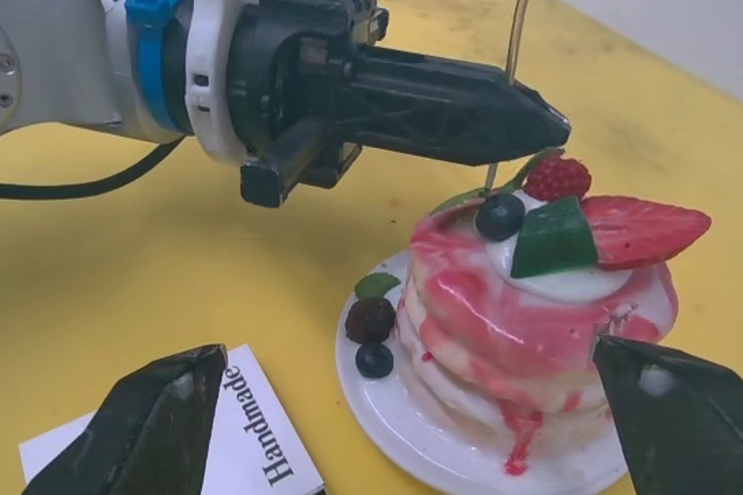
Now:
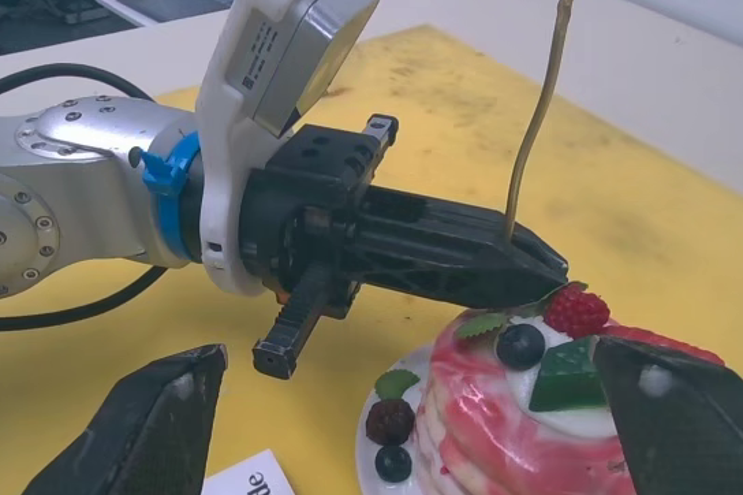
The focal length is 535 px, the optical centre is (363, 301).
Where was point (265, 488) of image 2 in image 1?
[241, 381]
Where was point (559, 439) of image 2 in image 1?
[542, 305]
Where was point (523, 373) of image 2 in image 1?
[503, 243]
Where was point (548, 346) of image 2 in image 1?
[528, 210]
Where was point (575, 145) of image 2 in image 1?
[575, 51]
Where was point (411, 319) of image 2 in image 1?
[397, 221]
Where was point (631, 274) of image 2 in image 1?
[630, 177]
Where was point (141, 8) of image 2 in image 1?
out of view
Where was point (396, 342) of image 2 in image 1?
[381, 244]
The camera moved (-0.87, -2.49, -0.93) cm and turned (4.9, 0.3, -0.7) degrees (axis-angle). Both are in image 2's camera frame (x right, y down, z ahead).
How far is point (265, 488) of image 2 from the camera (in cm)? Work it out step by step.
In image 1: (241, 381)
Lens distortion: small
Without the rotation = (241, 381) rotated by (-4.9, -0.3, 0.7) degrees = (235, 427)
Disparity in y = 427 - 488 = -61 px
Pixels from centre = 427 - 301 = 126 px
Depth = (focal length * move down - pixels from centre * move ahead) / disparity = (535 * (-2.49) - 126 * (-0.93)) / (-61) = (-1332.15 - (-117.18)) / (-61) = -1214.97 / (-61) = 19.9 cm
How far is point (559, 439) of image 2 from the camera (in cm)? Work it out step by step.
In image 1: (542, 305)
Lens distortion: small
Without the rotation = (542, 305) rotated by (-4.9, -0.3, 0.7) degrees = (539, 353)
Disparity in y = 353 - 439 = -86 px
Pixels from centre = 353 - 301 = 52 px
Depth = (focal length * move down - pixels from centre * move ahead) / disparity = (535 * (-2.49) - 52 * (-0.93)) / (-86) = (-1332.15 - (-48.36)) / (-86) = -1283.79 / (-86) = 14.9 cm
